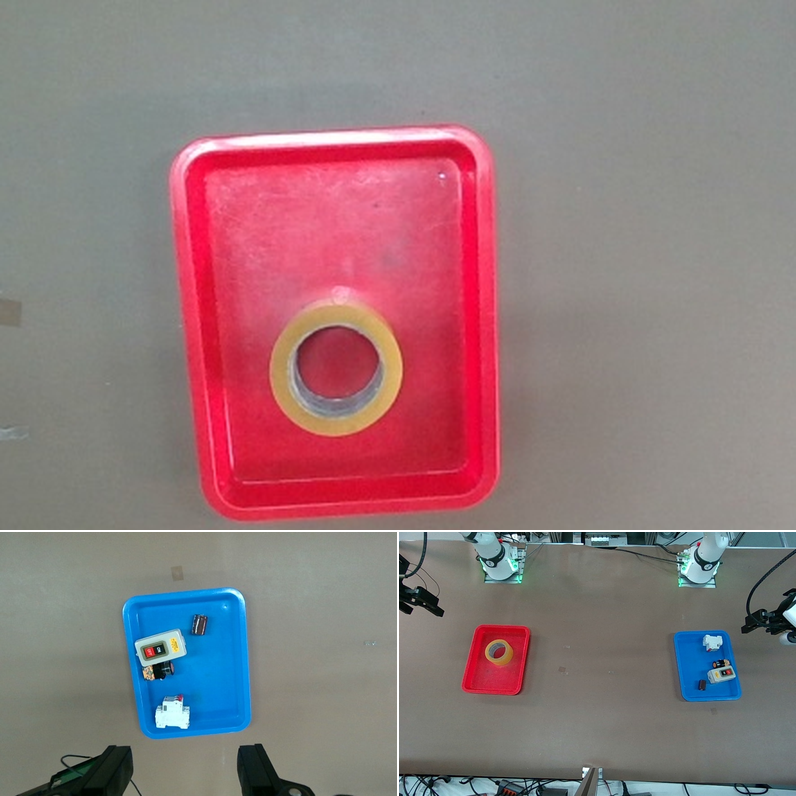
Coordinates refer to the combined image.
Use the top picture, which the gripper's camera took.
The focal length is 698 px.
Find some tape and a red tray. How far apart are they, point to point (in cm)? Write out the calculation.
Tape: pixel (284, 370), depth ≈ 58.0 cm
Red tray: pixel (195, 331), depth ≈ 59.0 cm
Gap across the image ≈ 8.4 cm
Depth gap = 59.0 − 58.0 = 1.0 cm
Straight-line distance = √(gap across the image² + depth gap²) = √(8.4² + 1.0²) = 8.5 cm
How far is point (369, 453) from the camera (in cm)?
64.0
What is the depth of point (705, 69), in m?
0.58
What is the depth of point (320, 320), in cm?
58.8
